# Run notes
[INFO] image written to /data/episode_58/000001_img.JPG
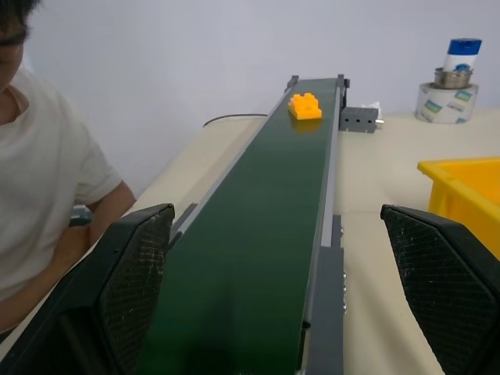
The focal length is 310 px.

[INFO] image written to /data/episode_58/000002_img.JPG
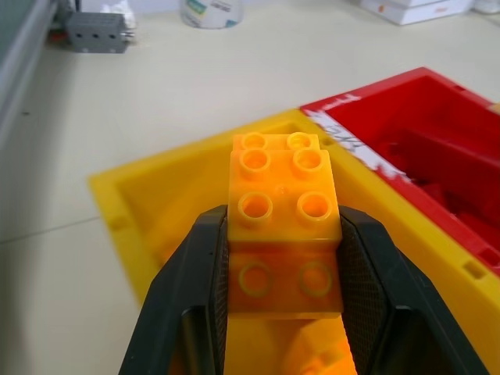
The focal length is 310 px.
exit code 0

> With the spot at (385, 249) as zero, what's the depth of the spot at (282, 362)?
1.2 in behind.
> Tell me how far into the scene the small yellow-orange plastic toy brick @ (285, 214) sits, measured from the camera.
Depth: 3.5 in.
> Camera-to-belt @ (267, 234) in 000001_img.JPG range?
The camera is 7.7 in from the belt @ (267, 234) in 000001_img.JPG.
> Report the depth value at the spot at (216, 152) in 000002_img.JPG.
Estimated at 6.3 in.
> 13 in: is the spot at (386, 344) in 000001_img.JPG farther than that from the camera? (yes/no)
No
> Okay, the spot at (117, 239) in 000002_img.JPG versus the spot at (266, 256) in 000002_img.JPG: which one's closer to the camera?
I'd say the spot at (266, 256) in 000002_img.JPG.
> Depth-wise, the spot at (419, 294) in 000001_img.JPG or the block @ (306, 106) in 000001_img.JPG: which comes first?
the spot at (419, 294) in 000001_img.JPG
